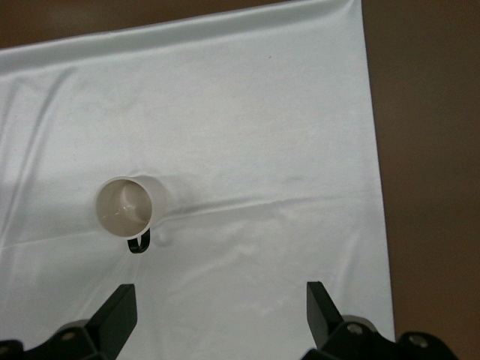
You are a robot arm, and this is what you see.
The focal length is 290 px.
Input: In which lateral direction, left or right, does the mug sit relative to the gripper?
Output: Left
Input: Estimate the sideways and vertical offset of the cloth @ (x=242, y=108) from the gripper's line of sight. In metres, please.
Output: 0.015 m to the right; 0.145 m up
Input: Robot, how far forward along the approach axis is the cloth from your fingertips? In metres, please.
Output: 0.353 m
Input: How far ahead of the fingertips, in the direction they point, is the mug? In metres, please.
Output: 0.345 m
